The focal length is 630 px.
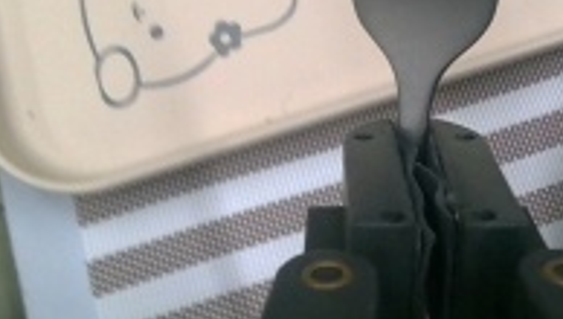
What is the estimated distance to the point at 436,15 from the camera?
0.296 feet

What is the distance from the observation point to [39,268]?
204mm

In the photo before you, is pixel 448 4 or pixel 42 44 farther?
pixel 42 44

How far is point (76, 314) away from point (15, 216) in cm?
3.7

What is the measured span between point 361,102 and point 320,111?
0.044ft

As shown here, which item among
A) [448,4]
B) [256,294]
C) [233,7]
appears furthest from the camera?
[233,7]

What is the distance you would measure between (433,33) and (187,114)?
0.131 metres

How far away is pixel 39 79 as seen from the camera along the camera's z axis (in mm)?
218

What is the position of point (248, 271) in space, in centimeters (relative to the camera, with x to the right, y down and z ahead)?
(-0.9, 3.4, 19.7)

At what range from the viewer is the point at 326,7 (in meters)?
0.215

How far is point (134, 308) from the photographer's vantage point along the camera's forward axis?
19.8 cm

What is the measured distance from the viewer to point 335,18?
0.214 m

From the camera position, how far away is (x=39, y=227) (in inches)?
8.14

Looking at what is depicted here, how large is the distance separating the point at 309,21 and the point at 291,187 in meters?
0.058

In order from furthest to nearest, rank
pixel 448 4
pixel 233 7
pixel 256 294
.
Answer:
pixel 233 7, pixel 256 294, pixel 448 4

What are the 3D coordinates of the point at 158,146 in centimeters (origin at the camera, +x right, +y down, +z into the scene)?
(-3.9, -0.4, 20.9)

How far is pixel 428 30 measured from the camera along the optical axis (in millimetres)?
91

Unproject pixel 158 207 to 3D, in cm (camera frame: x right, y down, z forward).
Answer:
(-3.8, 1.5, 20.5)

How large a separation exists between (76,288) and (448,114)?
0.422ft

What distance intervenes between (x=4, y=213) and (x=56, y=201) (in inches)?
1.14

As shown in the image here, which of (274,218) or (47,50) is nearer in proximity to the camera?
(274,218)

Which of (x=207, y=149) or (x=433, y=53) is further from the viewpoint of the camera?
(x=207, y=149)

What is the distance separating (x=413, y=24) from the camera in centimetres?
9.2
